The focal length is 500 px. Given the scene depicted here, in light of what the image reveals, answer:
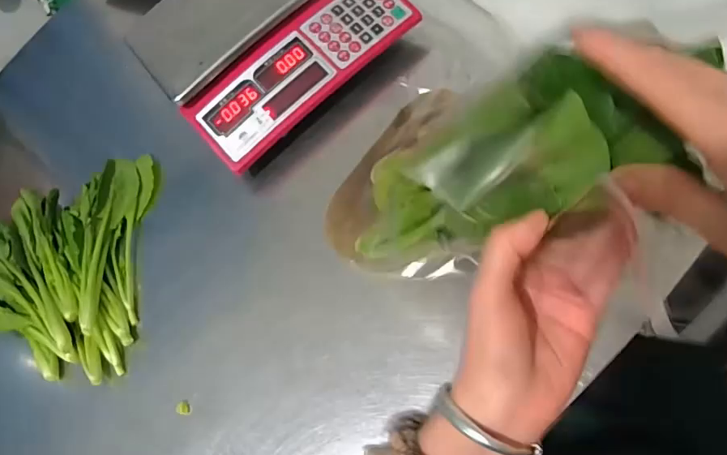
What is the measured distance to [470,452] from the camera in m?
0.23

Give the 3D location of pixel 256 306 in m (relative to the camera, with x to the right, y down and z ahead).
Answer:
(-0.114, 0.083, 0.514)

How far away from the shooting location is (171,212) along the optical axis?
60.8 centimetres

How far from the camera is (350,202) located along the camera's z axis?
52.5 cm

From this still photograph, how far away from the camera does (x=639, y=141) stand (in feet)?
0.73

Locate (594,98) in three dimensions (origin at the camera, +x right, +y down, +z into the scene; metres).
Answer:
(0.114, -0.065, 0.223)

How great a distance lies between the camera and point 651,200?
16.2 centimetres

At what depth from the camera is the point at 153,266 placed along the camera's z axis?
573mm

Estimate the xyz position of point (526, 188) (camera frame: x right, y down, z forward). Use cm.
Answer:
(8.2, -2.0, 24.2)

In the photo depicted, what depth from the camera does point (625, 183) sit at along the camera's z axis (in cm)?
16.6

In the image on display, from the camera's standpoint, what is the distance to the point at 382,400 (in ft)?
1.45

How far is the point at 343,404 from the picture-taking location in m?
0.45
